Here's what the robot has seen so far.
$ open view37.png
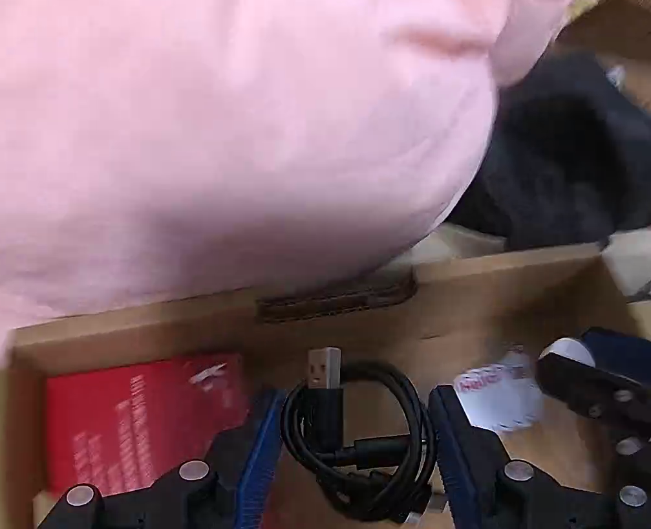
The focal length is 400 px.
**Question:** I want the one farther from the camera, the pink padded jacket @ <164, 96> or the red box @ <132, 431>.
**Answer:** red box

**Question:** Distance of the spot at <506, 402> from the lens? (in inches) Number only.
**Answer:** 8

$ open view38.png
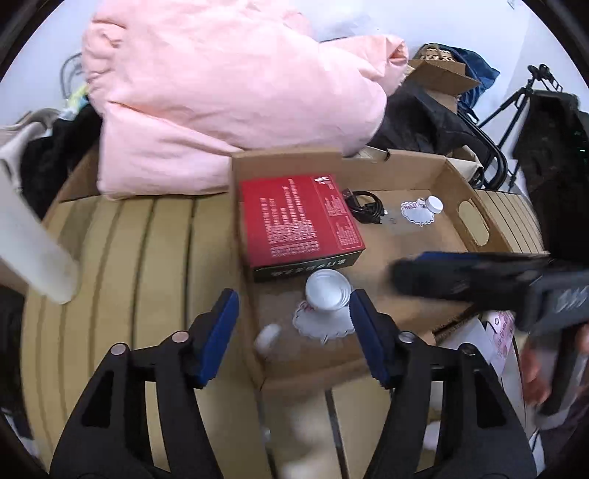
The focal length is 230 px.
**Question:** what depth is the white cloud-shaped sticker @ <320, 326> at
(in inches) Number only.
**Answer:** 7

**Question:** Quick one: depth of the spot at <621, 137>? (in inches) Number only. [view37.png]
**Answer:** 7

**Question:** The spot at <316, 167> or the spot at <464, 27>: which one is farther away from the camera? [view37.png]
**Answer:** spot at <464, 27>

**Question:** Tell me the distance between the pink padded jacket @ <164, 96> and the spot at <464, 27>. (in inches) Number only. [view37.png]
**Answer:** 5

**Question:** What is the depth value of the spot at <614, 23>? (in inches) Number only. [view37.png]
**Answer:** 8

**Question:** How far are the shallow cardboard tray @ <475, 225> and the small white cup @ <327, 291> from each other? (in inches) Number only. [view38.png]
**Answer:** 9

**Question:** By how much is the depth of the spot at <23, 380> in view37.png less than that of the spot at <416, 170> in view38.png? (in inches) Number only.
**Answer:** 6

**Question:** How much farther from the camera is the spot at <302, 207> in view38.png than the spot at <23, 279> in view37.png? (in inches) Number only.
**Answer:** 4

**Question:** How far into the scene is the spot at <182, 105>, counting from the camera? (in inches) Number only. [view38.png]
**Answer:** 7

